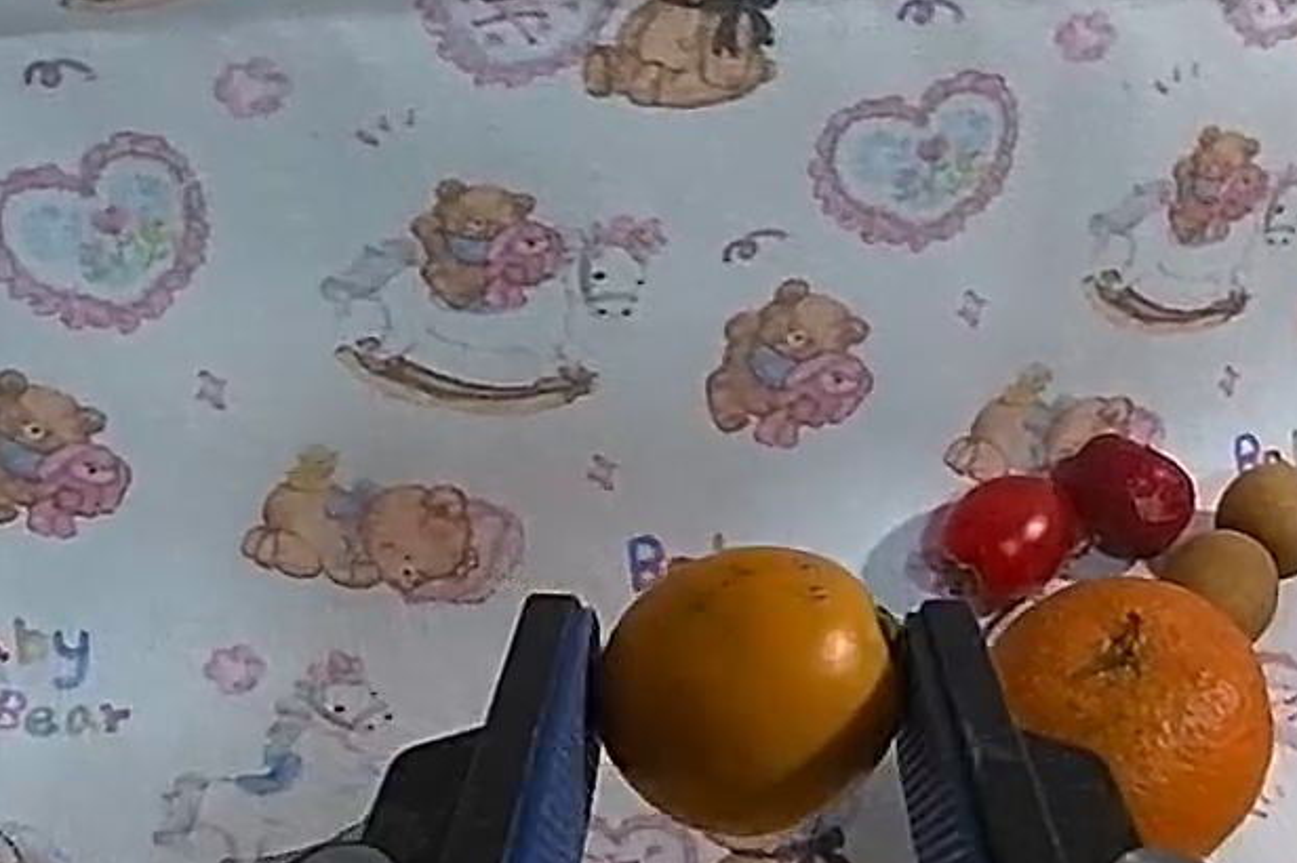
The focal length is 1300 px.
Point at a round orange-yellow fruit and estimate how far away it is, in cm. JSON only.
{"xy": [744, 685], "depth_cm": 10.6}
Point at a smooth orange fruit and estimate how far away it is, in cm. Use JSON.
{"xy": [1142, 676], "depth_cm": 17.9}
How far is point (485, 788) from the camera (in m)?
0.086
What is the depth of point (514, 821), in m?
0.082
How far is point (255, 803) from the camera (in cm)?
19.5
